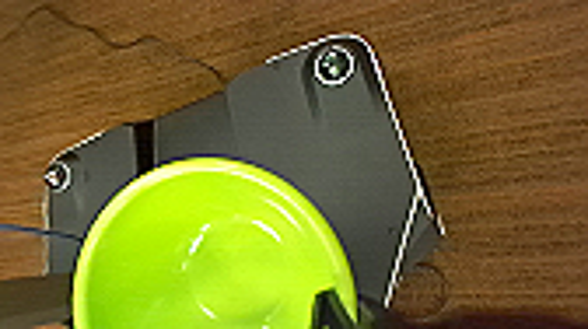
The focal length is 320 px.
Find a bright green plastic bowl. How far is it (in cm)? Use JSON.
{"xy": [211, 253], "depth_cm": 17.0}
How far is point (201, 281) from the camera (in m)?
0.17
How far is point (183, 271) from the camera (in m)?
0.17
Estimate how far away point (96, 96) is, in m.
0.90
